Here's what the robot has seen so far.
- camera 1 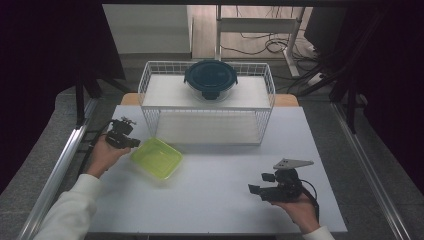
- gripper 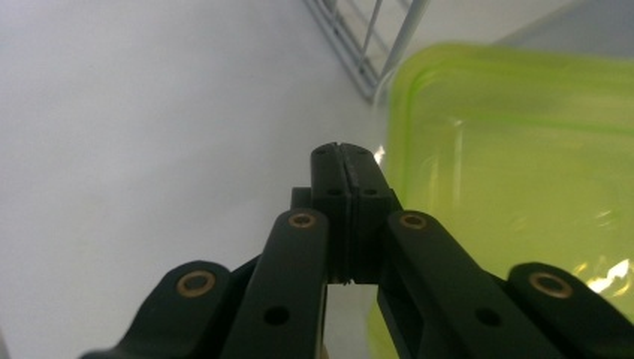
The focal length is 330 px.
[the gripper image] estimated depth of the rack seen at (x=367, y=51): 15.5 cm.
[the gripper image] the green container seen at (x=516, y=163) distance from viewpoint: 15.5 cm.
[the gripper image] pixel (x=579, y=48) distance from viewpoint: 16.6 cm.
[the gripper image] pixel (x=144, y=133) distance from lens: 15.3 cm.
